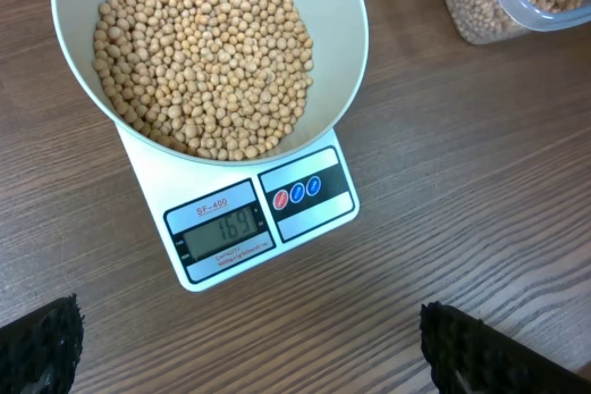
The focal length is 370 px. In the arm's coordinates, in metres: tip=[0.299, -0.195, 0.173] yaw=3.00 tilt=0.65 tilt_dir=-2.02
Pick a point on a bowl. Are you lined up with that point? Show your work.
Bowl: pixel (331, 7)
Where the gripper would land if it went straight down: (204, 273)
Offset right in the picture ≈ 0.068 m
Offset up in the picture ≈ 0.170 m
Picture right, in the arm's axes = (cos(yaw), sin(yaw)) = (cos(3.00), sin(3.00)) = (-0.990, 0.141)
Picture up, in the arm's axes = (-sin(yaw), cos(yaw)) = (-0.141, -0.990)
Move = offset right × picture right + offset up × picture up = 0.068 × (-0.990, 0.141) + 0.170 × (-0.141, -0.990) = (-0.091, -0.159) m
Target = tip + move = (0.299, -0.195) + (-0.091, -0.159) = (0.208, -0.354) m
Length of the move = √((-0.091)² + (-0.159)²) = 0.183 m
Lined up (within 0.02 m)? 0.183 ≥ 0.02, so no
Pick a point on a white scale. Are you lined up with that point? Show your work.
White scale: pixel (235, 214)
Where the gripper would land if it went straight down: (204, 273)
Offset right in the picture ≈ 0.019 m
Offset up in the picture ≈ 0.042 m
Picture right, in the arm's axes = (cos(yaw), sin(yaw)) = (cos(3.00), sin(3.00)) = (-0.990, 0.141)
Picture up, in the arm's axes = (-sin(yaw), cos(yaw)) = (-0.141, -0.990)
Move = offset right × picture right + offset up × picture up = 0.019 × (-0.990, 0.141) + 0.042 × (-0.141, -0.990) = (-0.025, -0.039) m
Target = tip + move = (0.299, -0.195) + (-0.025, -0.039) = (0.274, -0.234) m
Length of the move = √((-0.025)² + (-0.039)²) = 0.046 m
Lined up (within 0.02 m)? 0.046 ≥ 0.02, so no
